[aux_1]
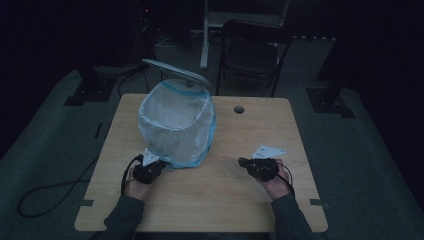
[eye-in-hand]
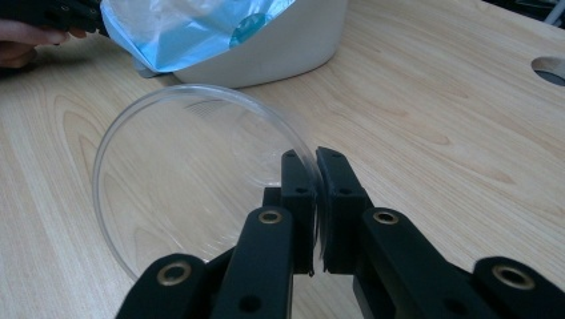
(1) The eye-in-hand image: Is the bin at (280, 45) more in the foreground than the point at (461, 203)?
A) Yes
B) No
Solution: B)
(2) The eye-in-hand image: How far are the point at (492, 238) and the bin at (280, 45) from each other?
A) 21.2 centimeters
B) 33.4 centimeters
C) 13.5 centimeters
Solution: A)
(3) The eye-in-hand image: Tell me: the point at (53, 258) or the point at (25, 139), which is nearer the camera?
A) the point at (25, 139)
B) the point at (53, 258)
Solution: B)
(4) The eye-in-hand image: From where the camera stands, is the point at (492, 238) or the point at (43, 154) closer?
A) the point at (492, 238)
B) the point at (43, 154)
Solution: A)
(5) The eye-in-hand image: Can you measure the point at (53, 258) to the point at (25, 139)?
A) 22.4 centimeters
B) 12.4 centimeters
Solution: B)
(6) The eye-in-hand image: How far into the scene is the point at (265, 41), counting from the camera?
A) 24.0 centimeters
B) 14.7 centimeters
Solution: A)
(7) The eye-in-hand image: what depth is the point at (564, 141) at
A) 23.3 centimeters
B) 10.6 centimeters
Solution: A)
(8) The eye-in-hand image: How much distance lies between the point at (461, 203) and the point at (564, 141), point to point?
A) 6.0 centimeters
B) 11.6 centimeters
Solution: B)
